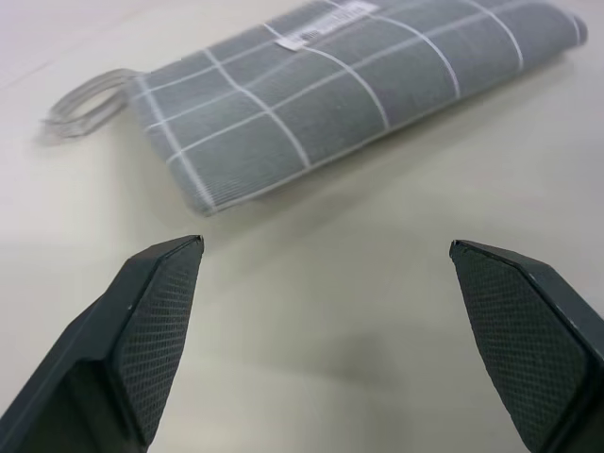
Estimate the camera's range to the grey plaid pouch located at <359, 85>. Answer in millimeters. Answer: 152 millimeters, roughly.
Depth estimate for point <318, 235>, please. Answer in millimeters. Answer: Around 137 millimeters.
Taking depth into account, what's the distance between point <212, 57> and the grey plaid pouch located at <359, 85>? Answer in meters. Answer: I'd say 0.095 meters.
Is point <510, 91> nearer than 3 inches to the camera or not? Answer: no
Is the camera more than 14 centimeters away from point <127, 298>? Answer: no
